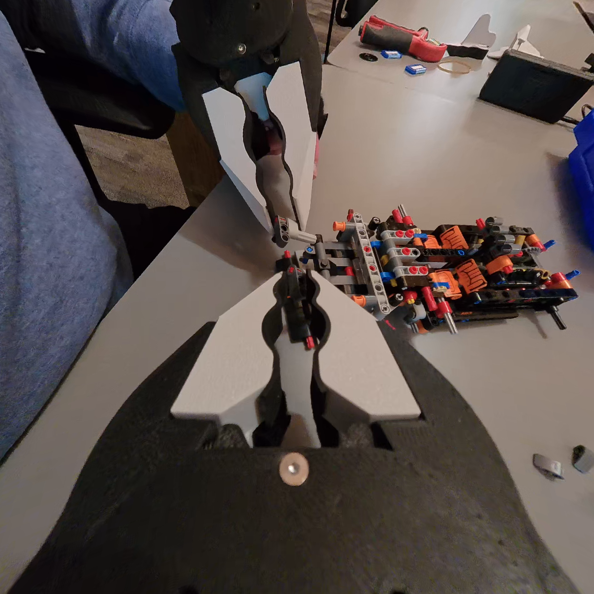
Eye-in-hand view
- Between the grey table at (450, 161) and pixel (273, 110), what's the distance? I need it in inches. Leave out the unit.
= 10.5
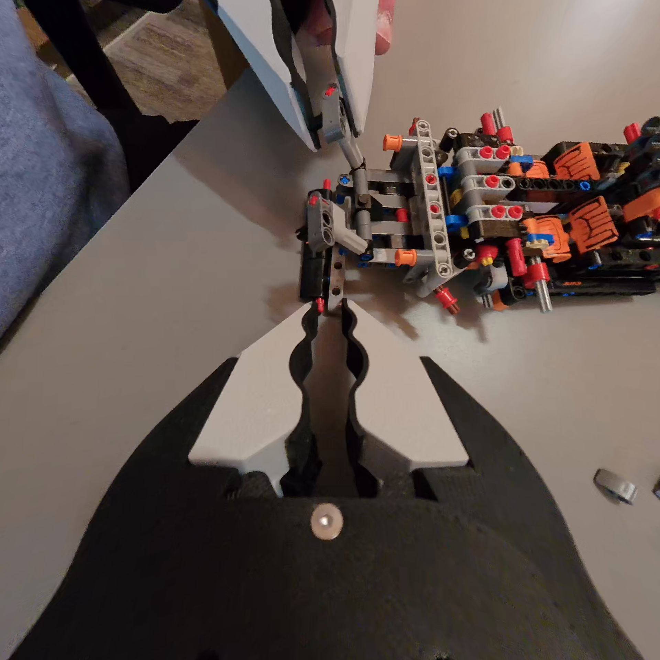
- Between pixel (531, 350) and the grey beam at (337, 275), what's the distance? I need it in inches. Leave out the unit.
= 4.6
